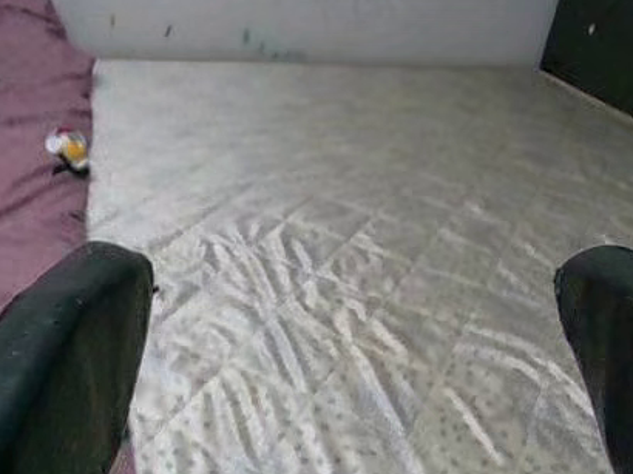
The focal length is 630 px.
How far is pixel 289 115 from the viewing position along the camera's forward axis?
47.91 inches

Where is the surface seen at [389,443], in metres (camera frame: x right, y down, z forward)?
(0.066, 0.187, 0.574)

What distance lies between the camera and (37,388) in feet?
0.204

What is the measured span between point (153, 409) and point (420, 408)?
253 mm

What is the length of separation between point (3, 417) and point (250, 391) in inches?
22.35

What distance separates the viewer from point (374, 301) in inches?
29.47

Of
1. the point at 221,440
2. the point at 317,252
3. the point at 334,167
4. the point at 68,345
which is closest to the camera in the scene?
the point at 68,345

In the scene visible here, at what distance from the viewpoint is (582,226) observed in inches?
38.97

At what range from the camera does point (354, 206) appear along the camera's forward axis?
0.940 meters

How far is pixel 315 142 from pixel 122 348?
1044mm

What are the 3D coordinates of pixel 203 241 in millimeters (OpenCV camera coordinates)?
(-147, 6, 811)

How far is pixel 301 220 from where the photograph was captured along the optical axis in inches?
34.87

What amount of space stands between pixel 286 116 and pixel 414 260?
1.606 ft

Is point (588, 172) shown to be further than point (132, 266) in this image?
Yes

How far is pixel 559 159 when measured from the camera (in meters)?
1.212

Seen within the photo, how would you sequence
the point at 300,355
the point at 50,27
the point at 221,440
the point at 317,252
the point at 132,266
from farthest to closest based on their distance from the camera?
1. the point at 50,27
2. the point at 317,252
3. the point at 300,355
4. the point at 221,440
5. the point at 132,266

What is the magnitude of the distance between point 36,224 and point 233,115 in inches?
20.23

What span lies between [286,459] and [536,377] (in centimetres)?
29.2

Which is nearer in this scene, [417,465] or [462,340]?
[417,465]

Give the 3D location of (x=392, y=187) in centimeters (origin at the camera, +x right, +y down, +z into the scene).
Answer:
(12.1, -7.9, 100.7)

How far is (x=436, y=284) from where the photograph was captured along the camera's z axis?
796 mm

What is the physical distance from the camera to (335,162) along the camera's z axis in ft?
3.472

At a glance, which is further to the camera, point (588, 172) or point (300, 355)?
point (588, 172)
